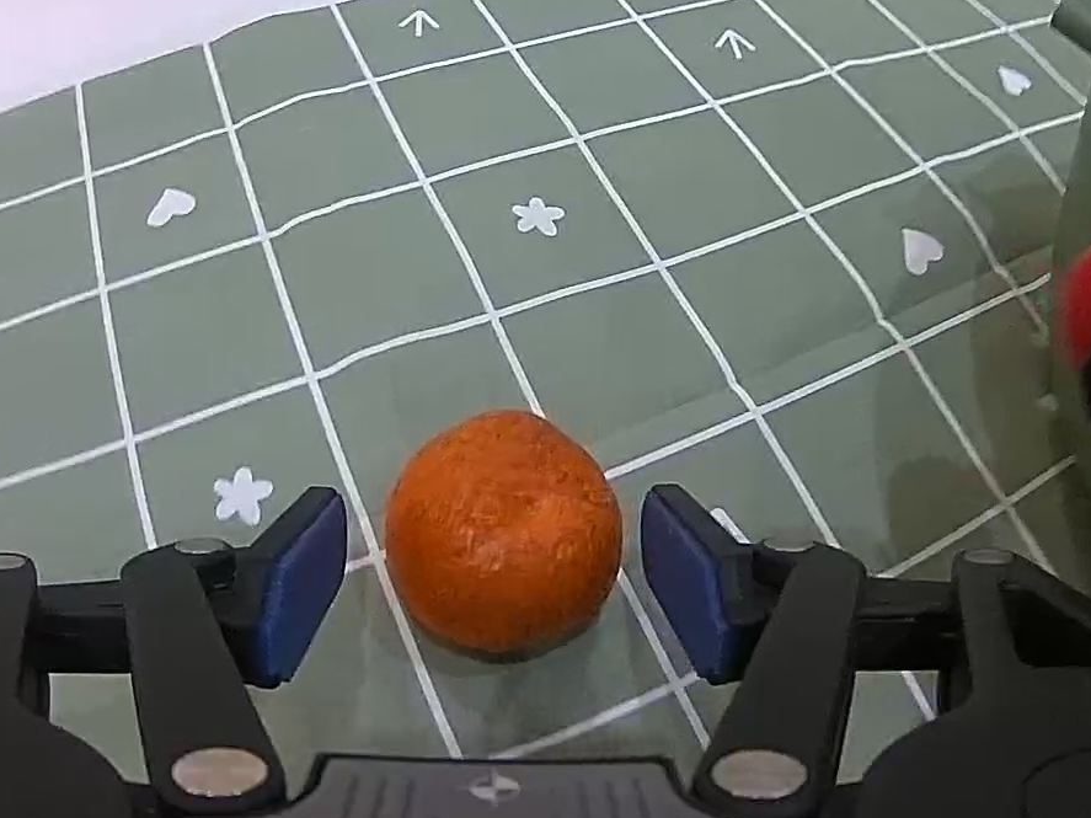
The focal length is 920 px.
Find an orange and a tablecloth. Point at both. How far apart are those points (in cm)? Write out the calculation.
Orange: pixel (503, 529), depth ≈ 15.9 cm
Tablecloth: pixel (367, 266), depth ≈ 24.2 cm
Difference in the image plane ≈ 6.0 cm
Depth difference = 24.2 − 15.9 = 8.3 cm
Straight-line distance = √(difference in the image plane² + depth difference²) = √(6.0² + 8.3²) = 10.2 cm
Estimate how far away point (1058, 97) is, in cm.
28.7
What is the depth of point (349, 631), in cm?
18.3
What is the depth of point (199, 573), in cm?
9.8
